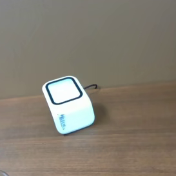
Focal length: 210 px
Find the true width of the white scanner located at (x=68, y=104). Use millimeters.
87 millimeters
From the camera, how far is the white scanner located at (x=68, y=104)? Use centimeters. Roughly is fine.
45 centimeters
